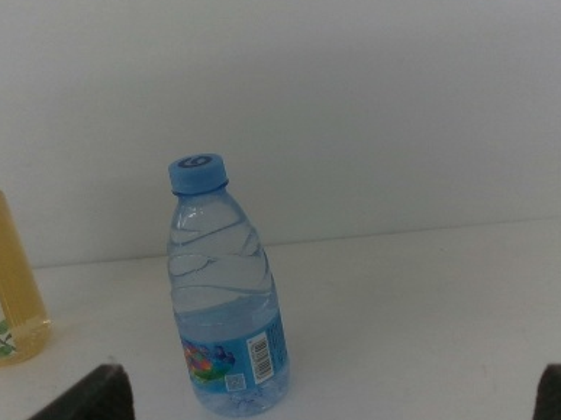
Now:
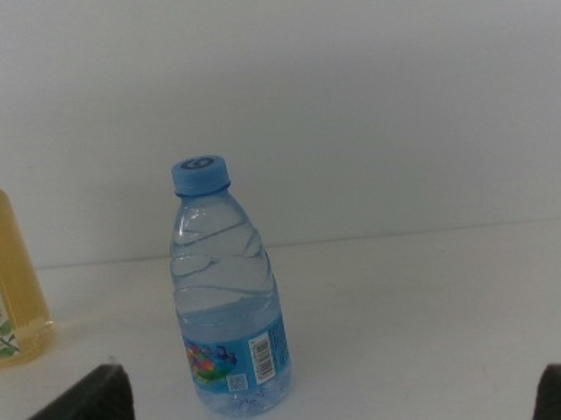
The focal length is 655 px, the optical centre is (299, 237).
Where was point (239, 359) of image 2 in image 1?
[237, 359]
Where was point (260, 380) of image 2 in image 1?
[258, 379]
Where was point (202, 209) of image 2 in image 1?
[199, 207]
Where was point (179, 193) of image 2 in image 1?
[176, 191]
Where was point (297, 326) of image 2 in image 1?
[296, 325]
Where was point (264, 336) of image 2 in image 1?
[262, 336]
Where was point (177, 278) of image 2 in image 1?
[174, 277]
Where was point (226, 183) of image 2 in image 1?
[224, 181]
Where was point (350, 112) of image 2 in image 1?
[348, 109]
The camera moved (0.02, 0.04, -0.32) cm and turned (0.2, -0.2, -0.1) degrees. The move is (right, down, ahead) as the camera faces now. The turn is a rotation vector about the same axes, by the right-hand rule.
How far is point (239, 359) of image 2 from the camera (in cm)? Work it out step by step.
Same point in image 1: (237, 359)
Lens distortion: small
With the camera's turn undone = (237, 359) rotated by (-0.2, 0.2, 0.1) degrees = (239, 361)
Disparity in y = 361 - 359 = 2 px, too small to triangulate
Estimated depth ~ 39.9 cm
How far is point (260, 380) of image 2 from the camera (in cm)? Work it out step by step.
Same point in image 1: (258, 379)
Lens distortion: small
With the camera's turn undone = (258, 379) rotated by (-0.2, 0.2, 0.1) degrees = (260, 381)
Disparity in y = 381 - 380 = 1 px, too small to triangulate
Estimated depth ~ 40.9 cm
